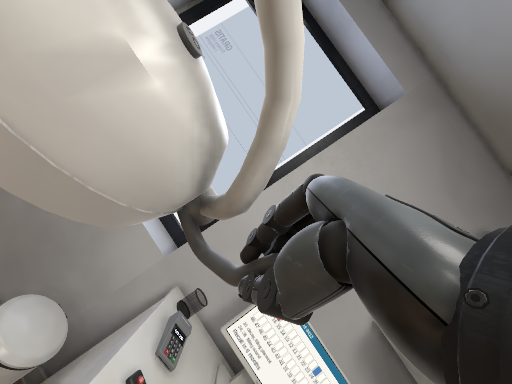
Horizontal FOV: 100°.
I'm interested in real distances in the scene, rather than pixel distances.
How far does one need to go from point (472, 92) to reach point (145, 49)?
60.07 inches

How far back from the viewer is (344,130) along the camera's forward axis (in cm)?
132.2

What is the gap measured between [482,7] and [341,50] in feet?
2.036

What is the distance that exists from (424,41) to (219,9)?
47.25 inches

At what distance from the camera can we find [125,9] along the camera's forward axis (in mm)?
111

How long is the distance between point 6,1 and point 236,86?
1.379 meters

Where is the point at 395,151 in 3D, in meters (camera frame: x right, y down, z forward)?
(0.716, -0.208, 1.106)

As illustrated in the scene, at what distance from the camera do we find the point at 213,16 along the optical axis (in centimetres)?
137.4

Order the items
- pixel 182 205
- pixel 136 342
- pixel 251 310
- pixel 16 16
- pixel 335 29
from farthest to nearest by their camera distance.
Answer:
pixel 335 29 > pixel 251 310 > pixel 136 342 > pixel 182 205 > pixel 16 16

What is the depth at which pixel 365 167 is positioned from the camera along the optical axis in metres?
1.091

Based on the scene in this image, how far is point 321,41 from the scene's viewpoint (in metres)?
1.363

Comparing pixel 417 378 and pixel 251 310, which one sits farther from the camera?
pixel 417 378

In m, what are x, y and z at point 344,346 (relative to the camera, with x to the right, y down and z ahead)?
(0.417, 0.727, 1.015)

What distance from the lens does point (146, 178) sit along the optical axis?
0.469 feet

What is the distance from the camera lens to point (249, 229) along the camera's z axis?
3.404 ft

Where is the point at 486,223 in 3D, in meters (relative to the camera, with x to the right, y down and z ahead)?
(1.175, 0.161, 1.099)

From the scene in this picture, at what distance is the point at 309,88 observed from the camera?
1366 millimetres

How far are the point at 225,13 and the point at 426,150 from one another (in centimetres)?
144.6

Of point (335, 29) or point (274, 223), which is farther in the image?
point (335, 29)

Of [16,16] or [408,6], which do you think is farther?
[408,6]

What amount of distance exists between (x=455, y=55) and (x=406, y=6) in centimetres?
34.8

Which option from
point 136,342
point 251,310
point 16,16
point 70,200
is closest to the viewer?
point 16,16

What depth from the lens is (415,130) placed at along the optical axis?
112.1 cm
